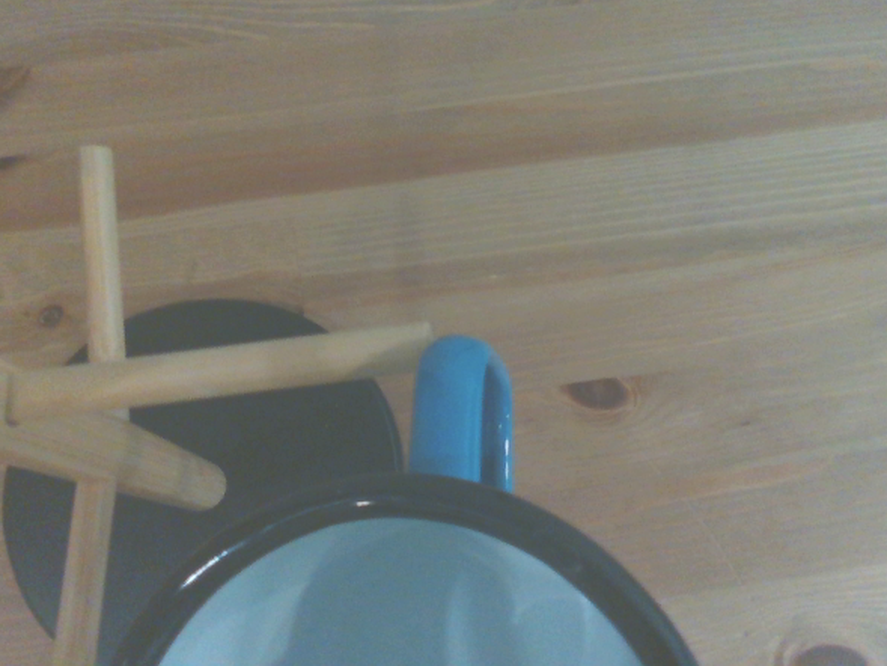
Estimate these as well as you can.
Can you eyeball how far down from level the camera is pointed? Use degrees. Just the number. 75
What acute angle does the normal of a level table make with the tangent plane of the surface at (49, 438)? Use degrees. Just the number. 2
